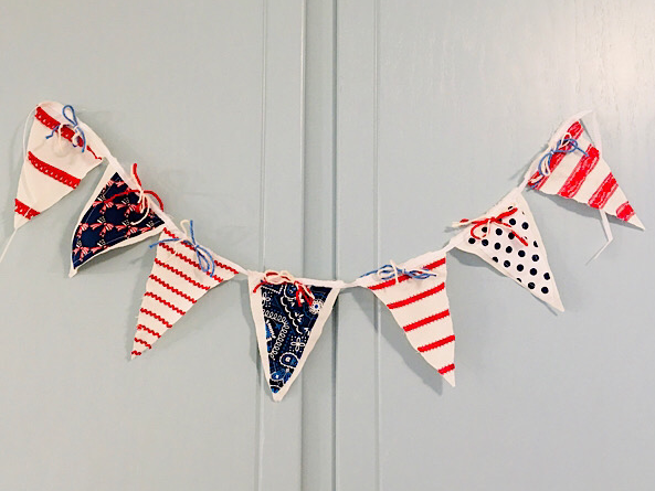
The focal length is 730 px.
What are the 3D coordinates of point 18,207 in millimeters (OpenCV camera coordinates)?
(-449, -55, 1049)

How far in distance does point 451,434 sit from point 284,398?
0.81 feet

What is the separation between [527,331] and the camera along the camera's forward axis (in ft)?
3.53

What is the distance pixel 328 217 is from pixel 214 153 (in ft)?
0.64

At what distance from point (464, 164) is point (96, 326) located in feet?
1.95

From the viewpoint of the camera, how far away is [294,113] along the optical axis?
1.09 meters

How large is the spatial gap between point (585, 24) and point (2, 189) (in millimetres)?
919

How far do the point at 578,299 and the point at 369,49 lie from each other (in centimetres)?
49

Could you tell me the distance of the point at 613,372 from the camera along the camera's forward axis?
107cm

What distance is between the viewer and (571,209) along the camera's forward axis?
3.60 feet

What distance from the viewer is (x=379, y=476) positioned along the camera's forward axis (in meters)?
1.05

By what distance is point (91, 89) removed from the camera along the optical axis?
1088 mm

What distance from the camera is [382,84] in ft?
3.63

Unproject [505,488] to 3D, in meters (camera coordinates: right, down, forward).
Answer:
(0.26, 0.35, 1.05)

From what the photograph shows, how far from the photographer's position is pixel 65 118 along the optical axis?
3.50 ft

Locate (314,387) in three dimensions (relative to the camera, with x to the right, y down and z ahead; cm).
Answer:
(-2, 21, 107)

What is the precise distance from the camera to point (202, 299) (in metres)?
1.07

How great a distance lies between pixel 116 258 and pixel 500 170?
589mm
